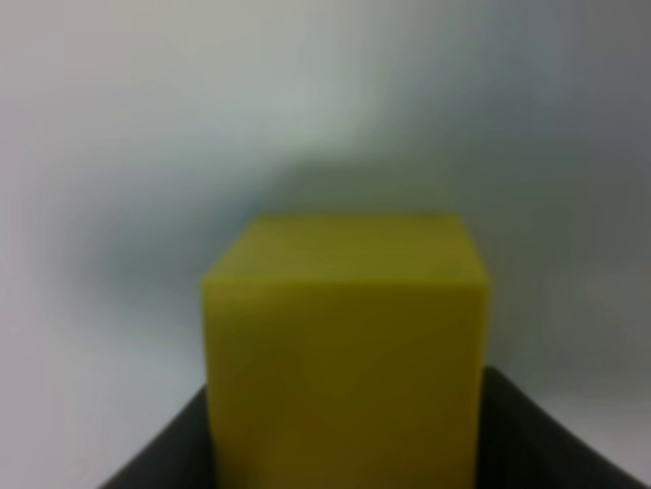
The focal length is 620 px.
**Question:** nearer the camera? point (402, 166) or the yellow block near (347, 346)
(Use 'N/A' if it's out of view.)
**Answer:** yellow block near (347, 346)

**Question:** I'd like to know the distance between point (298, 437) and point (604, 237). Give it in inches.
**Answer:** 2.8

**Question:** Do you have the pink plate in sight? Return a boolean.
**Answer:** false

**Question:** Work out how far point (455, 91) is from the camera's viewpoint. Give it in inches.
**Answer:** 4.6

